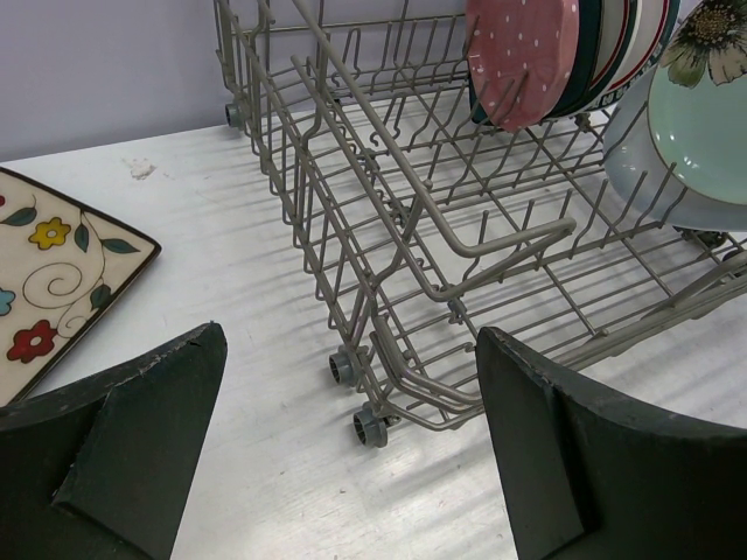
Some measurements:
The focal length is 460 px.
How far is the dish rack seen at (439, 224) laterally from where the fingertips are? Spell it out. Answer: right by four centimetres
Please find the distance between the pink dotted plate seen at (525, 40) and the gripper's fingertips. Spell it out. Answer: forty-four centimetres
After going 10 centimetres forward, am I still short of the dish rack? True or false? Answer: false
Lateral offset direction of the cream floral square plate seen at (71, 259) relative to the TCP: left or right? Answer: left
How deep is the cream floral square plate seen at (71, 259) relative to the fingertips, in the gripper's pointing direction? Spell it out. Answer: nineteen centimetres
